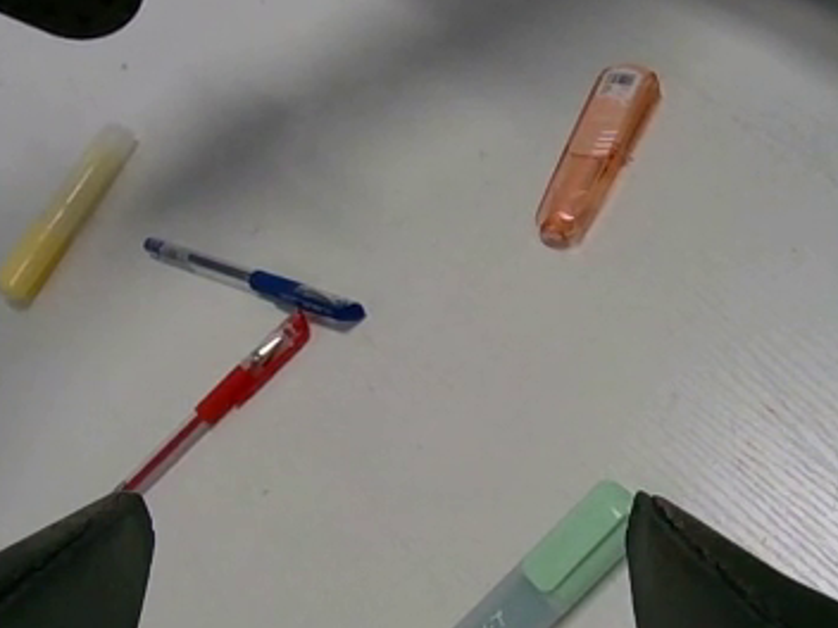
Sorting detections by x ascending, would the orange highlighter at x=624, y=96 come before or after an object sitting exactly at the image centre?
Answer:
after
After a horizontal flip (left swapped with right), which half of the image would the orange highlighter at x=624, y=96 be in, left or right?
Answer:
left
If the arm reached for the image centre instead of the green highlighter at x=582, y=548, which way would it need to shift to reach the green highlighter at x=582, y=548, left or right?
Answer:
right
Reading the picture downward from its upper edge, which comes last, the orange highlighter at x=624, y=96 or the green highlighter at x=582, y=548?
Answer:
the green highlighter
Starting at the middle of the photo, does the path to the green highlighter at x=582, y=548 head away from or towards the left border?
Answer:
away from
